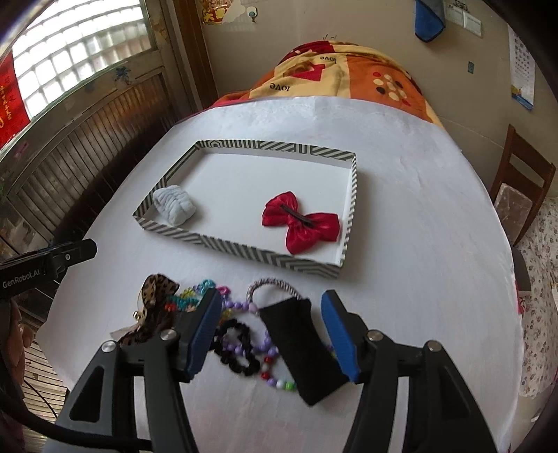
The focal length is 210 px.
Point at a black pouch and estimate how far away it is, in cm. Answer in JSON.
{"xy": [303, 345], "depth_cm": 17.3}
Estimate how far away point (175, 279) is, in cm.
26.6
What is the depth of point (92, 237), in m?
0.338
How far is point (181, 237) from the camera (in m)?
0.289
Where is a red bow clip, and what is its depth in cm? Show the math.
Pixel: (300, 223)
Edge pixels: (264, 209), (330, 242)
Apparent size = sqrt((330 - 264)^2 + (242 - 209)^2) = 74 px
True size: about 10.2 cm
Distance from the camera = focal length * true size / apparent size = 210 * 10.2 / 74 = 28.9 cm
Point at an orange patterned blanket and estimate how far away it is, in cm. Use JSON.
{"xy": [342, 77], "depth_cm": 43.4}
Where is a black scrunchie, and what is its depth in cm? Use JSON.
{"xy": [234, 345], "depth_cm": 20.6}
